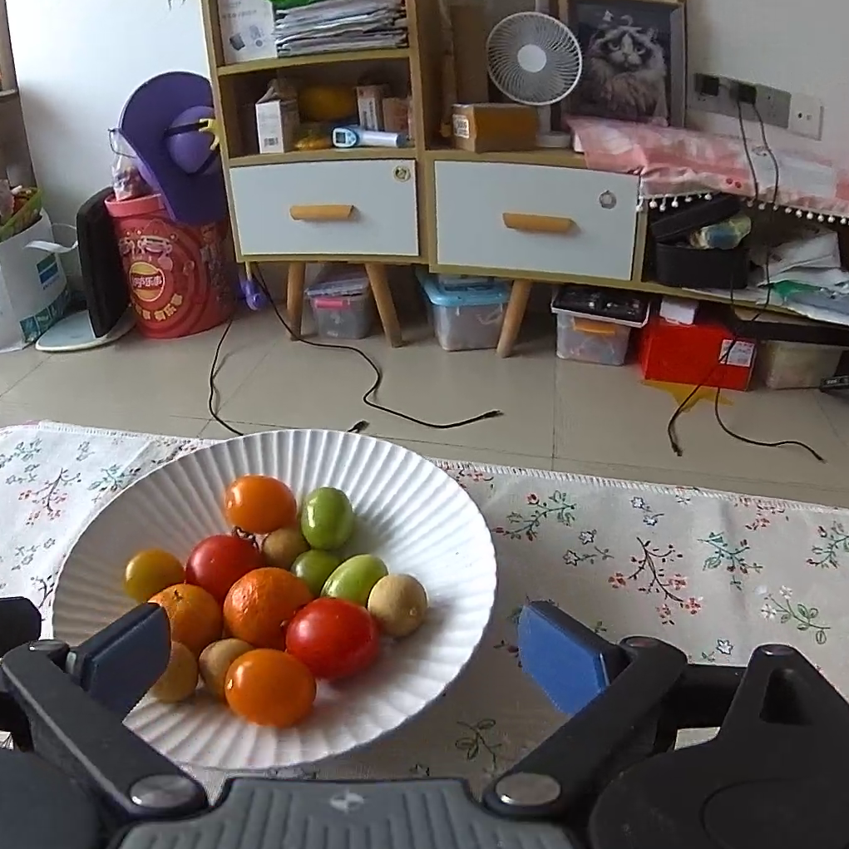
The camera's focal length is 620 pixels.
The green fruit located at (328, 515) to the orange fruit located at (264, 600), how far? 0.064 m
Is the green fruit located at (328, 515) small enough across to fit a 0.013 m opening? no
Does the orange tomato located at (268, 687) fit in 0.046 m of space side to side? yes
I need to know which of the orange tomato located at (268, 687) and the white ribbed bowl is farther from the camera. the white ribbed bowl
